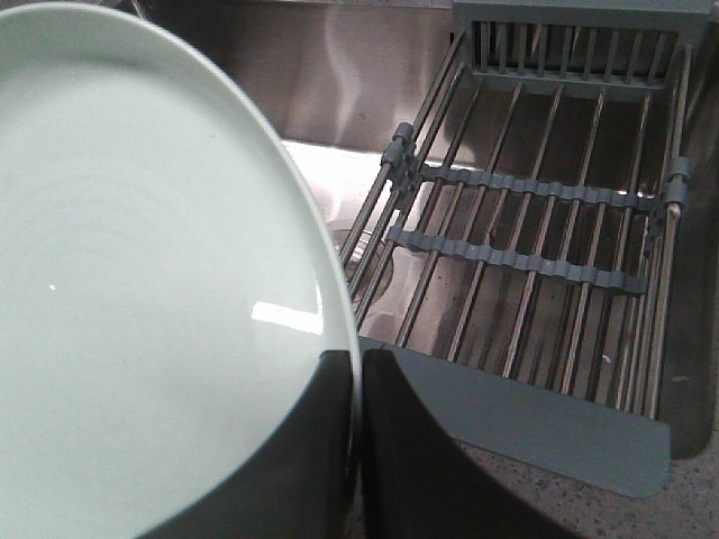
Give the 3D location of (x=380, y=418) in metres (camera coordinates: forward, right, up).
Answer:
(0.088, 0.004, -0.026)

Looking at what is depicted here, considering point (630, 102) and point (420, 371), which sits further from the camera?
point (630, 102)

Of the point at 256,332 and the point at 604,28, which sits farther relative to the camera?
the point at 604,28

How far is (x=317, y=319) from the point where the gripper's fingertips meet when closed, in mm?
31

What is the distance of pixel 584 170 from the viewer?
434mm

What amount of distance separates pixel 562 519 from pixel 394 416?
0.586 ft

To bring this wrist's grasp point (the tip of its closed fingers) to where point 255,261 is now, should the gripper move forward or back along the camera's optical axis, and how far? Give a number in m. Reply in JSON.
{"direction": "forward", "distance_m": 0.034}

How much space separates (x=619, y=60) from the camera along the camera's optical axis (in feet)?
1.485

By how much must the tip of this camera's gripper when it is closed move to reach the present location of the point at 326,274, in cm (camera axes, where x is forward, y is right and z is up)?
(2.3, -0.8, 2.4)

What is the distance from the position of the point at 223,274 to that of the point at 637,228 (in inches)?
13.39

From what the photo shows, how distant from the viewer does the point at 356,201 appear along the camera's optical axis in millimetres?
595

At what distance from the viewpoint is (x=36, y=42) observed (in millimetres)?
166

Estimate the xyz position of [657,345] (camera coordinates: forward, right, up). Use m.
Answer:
(0.278, 0.150, -0.046)

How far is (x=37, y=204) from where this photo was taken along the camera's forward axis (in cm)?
17.0

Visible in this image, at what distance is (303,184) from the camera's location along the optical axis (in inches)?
5.59

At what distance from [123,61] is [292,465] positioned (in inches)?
5.41

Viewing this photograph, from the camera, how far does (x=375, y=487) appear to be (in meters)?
0.082

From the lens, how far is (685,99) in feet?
1.264

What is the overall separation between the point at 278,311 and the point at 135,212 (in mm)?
53

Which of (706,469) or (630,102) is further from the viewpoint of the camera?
(630,102)

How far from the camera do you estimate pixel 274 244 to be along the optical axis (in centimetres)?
15.4

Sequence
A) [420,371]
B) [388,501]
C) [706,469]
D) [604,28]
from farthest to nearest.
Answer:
[604,28], [420,371], [706,469], [388,501]

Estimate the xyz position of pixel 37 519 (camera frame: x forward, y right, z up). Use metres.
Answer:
(0.152, -0.087, -0.073)

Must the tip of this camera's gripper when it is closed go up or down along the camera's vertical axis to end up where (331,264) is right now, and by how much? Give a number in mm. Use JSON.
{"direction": "up", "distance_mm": 27}

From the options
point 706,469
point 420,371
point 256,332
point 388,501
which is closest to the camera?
point 388,501

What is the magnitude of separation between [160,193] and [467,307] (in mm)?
276

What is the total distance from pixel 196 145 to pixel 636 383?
243mm
